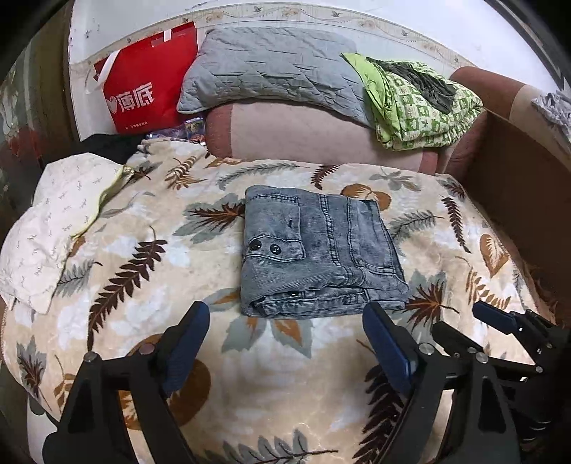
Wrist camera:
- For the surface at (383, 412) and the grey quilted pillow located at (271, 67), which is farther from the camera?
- The grey quilted pillow located at (271, 67).
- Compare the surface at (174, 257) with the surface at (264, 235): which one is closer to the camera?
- It's the surface at (264, 235).
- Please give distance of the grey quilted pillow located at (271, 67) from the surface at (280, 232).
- 19.9 inches or so.
